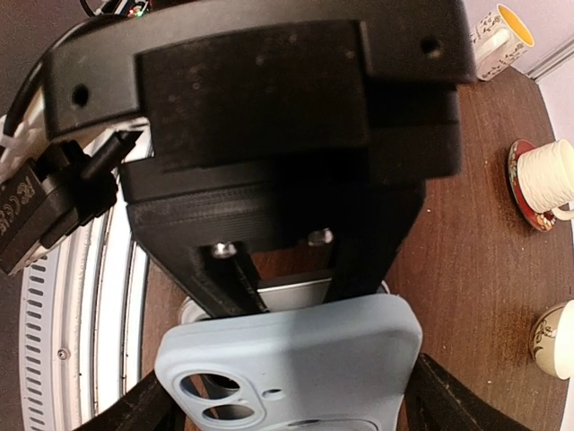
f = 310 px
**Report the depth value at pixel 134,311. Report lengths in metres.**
Approximately 0.231 m.

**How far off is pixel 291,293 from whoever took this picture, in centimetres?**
Looks like 8.8 cm.

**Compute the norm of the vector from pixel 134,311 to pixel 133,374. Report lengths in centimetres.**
Best guess: 5.9 cm.

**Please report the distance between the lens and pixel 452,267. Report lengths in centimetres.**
The camera is 32.2 cm from pixel 452,267.

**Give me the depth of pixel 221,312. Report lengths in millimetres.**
Maybe 73 mm.

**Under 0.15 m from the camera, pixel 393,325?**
yes

